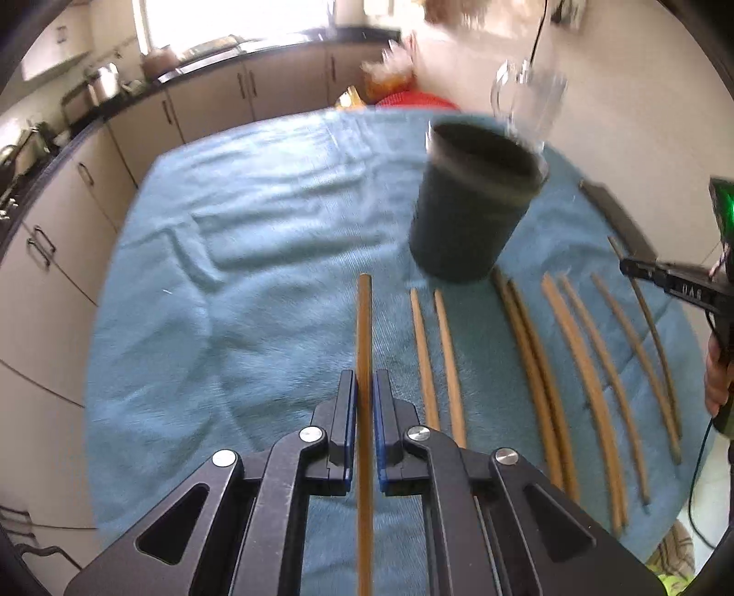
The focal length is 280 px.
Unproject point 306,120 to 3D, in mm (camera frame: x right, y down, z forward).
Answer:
(-92, -293, 370)

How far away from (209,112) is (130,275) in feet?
4.027

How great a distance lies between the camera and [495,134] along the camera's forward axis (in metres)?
0.161

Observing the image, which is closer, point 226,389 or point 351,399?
point 351,399

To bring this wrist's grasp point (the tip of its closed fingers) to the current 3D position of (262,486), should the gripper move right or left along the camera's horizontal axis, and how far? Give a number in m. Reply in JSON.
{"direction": "left", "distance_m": 0.024}

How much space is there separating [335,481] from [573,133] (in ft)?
2.406

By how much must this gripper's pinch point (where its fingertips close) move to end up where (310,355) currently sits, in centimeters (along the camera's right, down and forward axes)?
(-3.5, -0.3, 4.5)

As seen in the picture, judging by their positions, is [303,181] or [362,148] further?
[362,148]

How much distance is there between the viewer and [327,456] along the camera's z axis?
0.238 feet

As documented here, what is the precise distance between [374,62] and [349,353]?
1.282 metres

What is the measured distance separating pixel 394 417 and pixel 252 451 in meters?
0.106

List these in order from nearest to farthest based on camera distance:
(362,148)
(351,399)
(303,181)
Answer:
1. (351,399)
2. (303,181)
3. (362,148)

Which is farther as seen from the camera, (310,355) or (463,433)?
(310,355)

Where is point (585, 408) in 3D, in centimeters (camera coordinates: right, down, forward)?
(16.8, 7.9, 15.5)

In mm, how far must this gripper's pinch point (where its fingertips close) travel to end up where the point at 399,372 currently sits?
47

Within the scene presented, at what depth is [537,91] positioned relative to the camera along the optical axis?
289 mm

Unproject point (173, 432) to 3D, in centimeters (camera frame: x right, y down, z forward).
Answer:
(-12.5, 8.3, 14.0)

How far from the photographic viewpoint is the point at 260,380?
0.165 meters

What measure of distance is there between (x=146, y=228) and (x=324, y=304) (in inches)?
9.36

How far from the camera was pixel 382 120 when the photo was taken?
371 millimetres

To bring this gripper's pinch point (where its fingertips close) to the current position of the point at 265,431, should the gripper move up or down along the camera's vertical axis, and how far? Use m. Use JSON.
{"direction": "down", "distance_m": 0.040}

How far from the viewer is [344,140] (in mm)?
329

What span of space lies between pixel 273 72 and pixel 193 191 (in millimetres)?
1102

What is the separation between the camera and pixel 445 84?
30.14 inches

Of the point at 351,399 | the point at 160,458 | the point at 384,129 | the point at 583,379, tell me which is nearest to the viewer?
the point at 351,399

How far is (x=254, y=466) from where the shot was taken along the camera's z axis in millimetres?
65

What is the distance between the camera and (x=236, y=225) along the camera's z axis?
0.236 m
